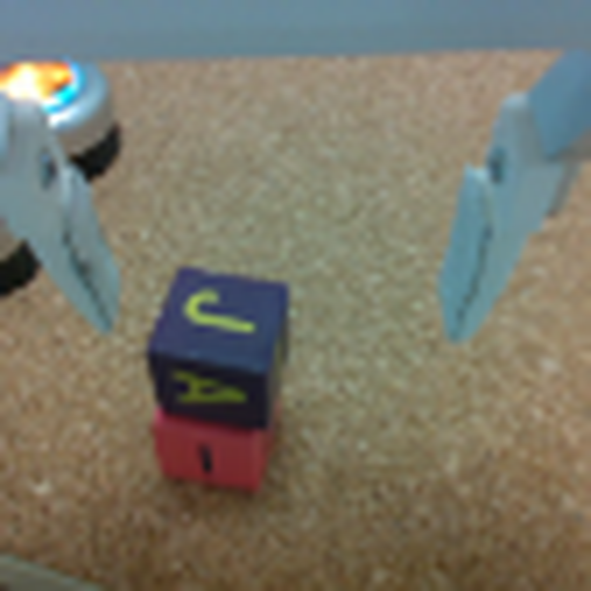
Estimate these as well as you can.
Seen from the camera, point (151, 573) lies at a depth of 23.6 cm.
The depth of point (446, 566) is 23.7 cm.
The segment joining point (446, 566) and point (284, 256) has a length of 14.8 cm.
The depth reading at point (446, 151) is 37.8 cm.
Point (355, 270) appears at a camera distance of 32.3 cm.
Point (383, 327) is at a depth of 30.2 cm.
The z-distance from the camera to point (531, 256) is 32.8 cm.
